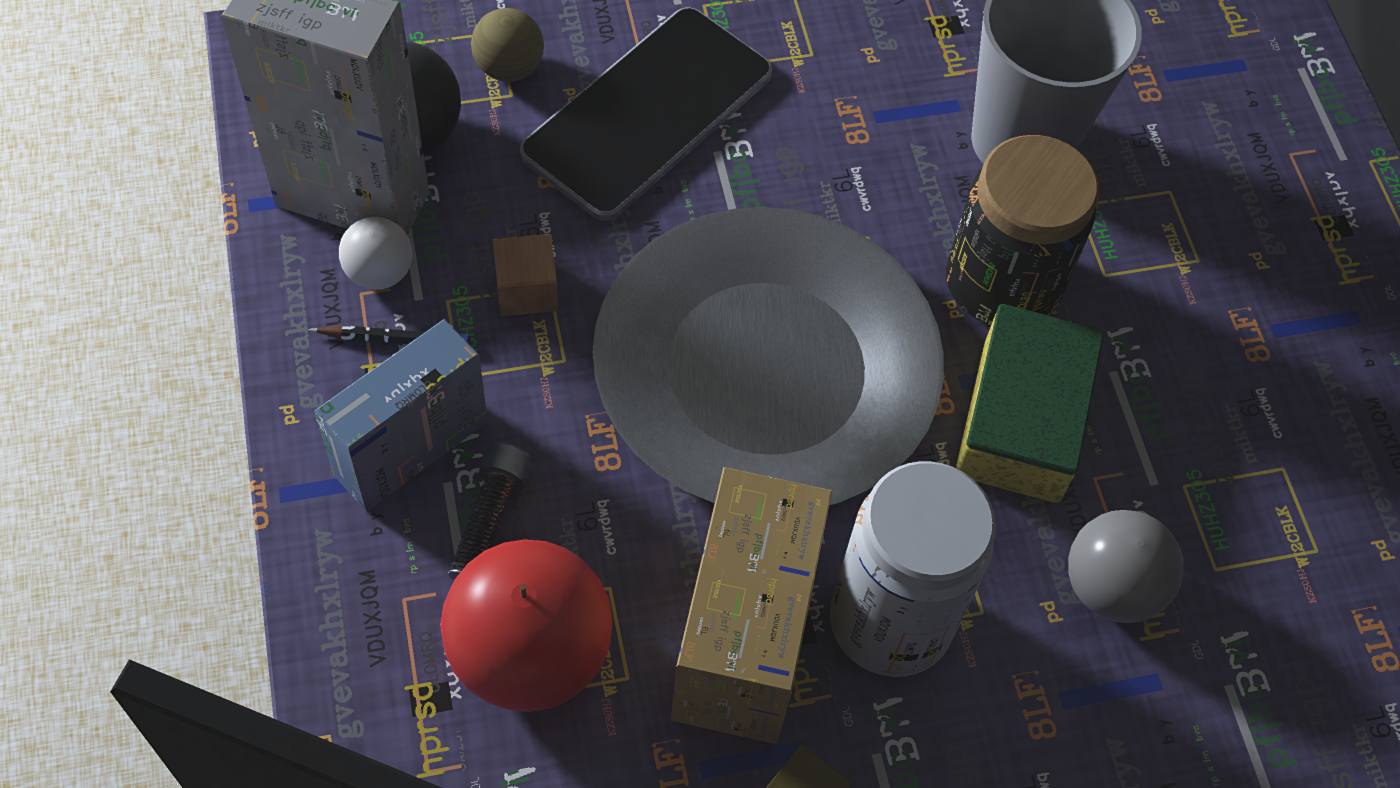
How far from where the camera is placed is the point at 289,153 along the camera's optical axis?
94.0 cm

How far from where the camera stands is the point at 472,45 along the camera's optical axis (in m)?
1.024

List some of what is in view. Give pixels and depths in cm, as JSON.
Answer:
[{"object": "phone", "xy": [645, 113], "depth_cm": 102.8}, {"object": "box", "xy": [331, 106], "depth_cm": 88.7}]

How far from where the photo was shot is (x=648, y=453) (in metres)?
0.910

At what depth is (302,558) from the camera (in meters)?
0.892

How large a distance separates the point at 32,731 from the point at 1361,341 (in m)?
1.180

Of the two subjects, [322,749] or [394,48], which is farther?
[394,48]

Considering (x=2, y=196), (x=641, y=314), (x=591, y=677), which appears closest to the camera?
(x=591, y=677)

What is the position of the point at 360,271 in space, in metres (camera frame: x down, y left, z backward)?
(-0.066, 0.184, -0.943)

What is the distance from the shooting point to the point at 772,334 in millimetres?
965

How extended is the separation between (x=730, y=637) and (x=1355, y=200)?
0.497m

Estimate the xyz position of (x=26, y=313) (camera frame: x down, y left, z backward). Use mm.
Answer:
(-82, 684, -1770)

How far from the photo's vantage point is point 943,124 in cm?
104.6

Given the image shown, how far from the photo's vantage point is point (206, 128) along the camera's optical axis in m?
1.891

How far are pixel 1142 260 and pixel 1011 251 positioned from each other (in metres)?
0.134

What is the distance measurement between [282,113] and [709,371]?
0.263m

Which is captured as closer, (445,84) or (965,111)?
(445,84)

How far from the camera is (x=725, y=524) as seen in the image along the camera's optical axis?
32.52 inches
